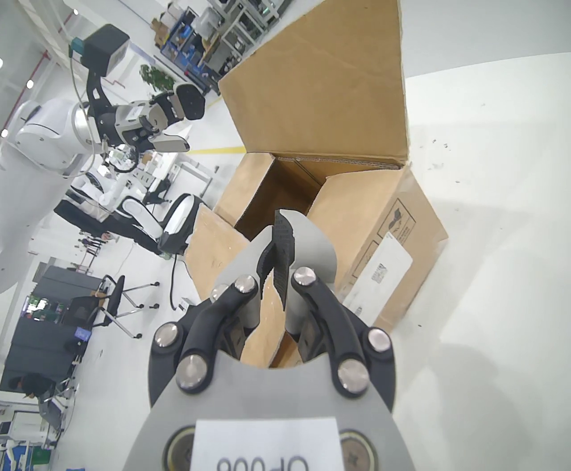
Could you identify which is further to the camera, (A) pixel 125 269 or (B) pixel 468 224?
(A) pixel 125 269

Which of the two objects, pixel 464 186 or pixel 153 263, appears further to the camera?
pixel 153 263

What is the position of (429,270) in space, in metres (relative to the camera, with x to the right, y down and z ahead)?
(0.181, 0.050, 0.241)

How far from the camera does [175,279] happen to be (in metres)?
2.35

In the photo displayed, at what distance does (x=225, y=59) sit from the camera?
14.802 feet

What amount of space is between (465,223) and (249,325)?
289 millimetres

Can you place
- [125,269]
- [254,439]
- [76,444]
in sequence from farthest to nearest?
[125,269] > [76,444] > [254,439]

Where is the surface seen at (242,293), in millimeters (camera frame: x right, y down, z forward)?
(-13, 25, 81)

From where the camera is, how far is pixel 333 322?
0.07 metres

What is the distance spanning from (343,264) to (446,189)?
8.69 inches

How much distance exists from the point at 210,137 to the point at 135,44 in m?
2.84

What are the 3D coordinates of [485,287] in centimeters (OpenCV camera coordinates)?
(22.3, 6.3, 20.9)

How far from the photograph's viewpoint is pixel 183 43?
4285 millimetres

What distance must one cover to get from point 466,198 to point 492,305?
0.13 meters

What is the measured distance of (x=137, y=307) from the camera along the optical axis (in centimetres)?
255.5

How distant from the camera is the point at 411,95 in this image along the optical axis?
0.37 metres

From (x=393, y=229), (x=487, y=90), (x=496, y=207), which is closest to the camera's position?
(x=393, y=229)

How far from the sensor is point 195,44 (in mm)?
4329

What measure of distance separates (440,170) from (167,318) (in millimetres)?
2454

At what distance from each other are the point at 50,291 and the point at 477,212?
18.172 feet

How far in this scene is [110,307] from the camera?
2112 millimetres

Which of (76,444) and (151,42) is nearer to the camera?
(76,444)

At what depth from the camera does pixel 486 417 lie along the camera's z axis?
0.553ft
